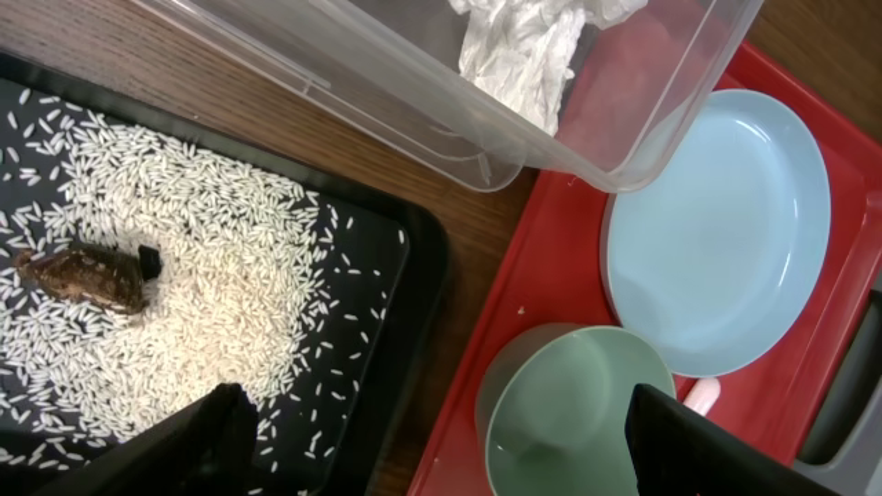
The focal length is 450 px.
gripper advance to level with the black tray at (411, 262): 14.4 cm.
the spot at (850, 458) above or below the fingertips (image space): Below.
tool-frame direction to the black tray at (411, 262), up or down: Down.
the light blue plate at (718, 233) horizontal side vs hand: Right.
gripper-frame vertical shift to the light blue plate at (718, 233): Down by 5.1 cm.
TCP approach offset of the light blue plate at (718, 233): 20.6 cm.
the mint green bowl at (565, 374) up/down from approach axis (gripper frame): Down by 12.3 cm.
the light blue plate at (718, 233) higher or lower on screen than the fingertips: Higher.
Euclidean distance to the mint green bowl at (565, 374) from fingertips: 20.8 cm.
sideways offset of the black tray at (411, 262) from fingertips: Left by 1.6 cm.
